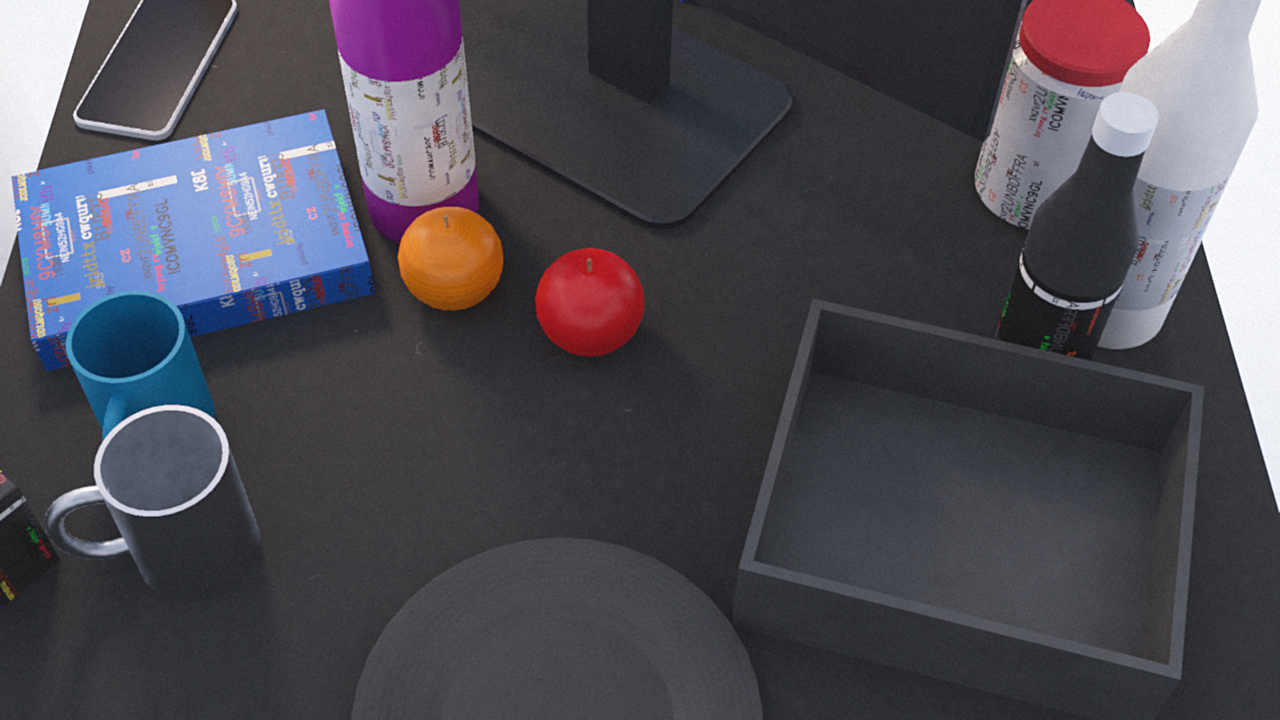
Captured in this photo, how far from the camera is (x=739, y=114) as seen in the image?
112.0cm

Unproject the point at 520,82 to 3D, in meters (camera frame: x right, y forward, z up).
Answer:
(-0.087, 1.136, 0.201)

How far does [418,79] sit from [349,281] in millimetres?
151

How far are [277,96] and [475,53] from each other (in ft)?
0.483

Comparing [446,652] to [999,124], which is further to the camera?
[999,124]

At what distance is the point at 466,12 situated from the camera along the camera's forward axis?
1.195 m

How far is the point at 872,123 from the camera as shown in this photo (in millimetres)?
1131

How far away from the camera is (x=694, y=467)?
954 mm

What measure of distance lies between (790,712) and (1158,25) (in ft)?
5.152

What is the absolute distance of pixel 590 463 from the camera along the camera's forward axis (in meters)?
0.955

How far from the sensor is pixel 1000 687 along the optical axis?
861mm

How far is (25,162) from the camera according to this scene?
1520 mm

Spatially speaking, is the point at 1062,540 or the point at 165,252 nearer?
the point at 1062,540

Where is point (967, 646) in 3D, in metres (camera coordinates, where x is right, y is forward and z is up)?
(0.175, 0.836, -0.153)

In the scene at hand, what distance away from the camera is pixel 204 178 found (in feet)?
3.432

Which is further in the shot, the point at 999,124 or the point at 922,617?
the point at 999,124

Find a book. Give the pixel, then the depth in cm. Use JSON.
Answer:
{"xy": [193, 230], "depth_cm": 101.9}

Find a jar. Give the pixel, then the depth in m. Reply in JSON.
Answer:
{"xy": [1055, 98], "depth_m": 0.971}

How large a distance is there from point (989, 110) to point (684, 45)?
1.024 feet
